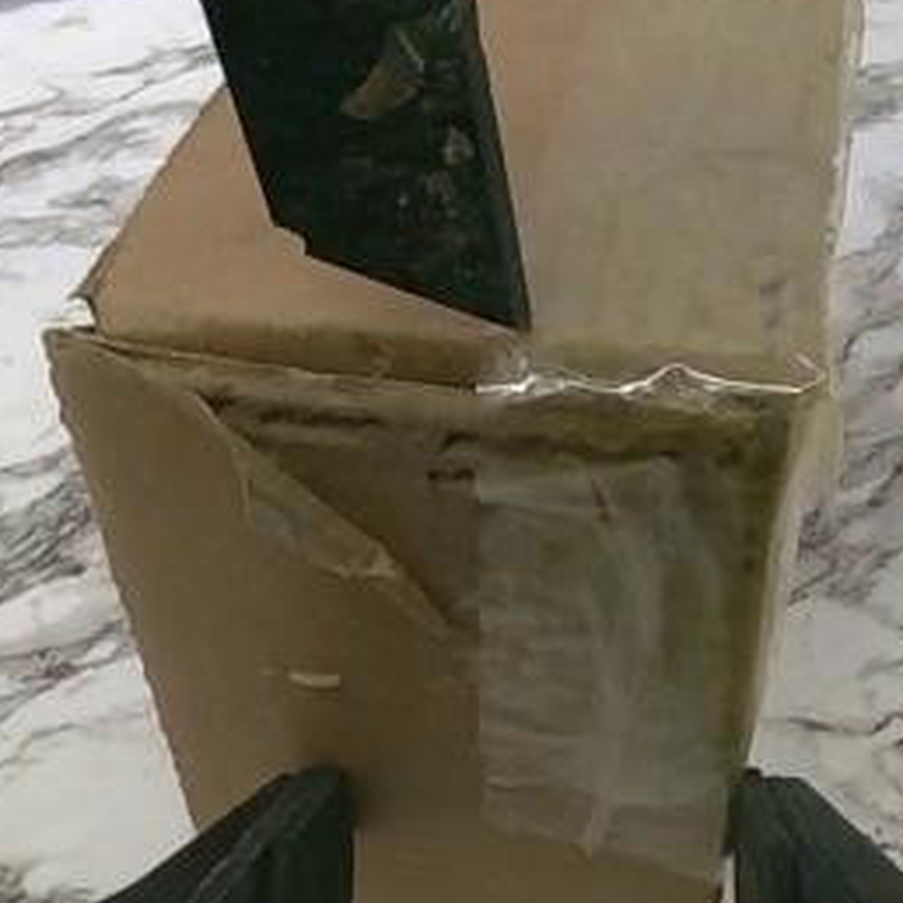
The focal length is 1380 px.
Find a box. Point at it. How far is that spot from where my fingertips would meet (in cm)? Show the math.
Where the fingertips would meet: at (540, 810), depth ≈ 14.9 cm
Box: at (432, 551), depth ≈ 12.0 cm
Ahead = object depth − fingertip depth = 12.0 − 14.9 = -2.9 cm
Right of the fingertips ≈ -0.8 cm
Down from the fingertips ≈ -2.6 cm
Straight-line distance = √(ahead² + right² + down²) = √((-2.9)² + (-0.8)² + (-2.6)²) = 4.0 cm
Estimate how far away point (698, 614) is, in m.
0.12
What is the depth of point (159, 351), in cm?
10.9
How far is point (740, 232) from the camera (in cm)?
11.6
